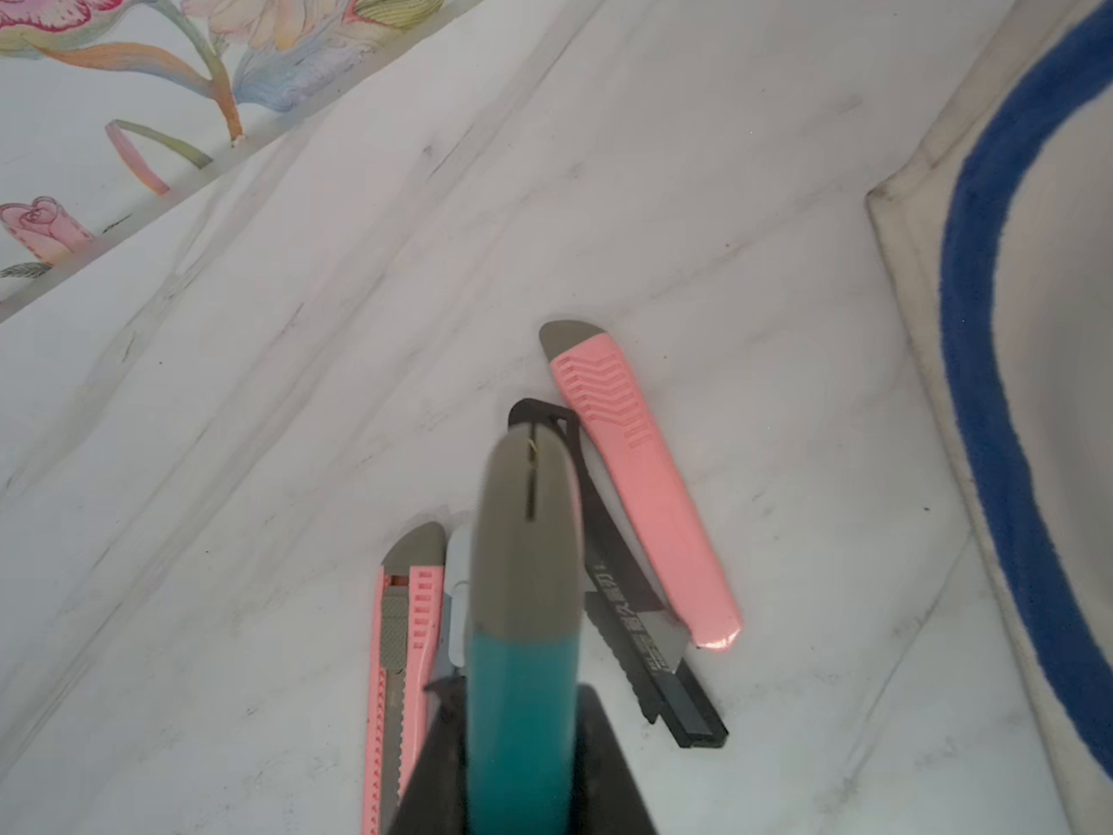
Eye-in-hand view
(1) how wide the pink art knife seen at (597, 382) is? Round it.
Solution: 3 cm
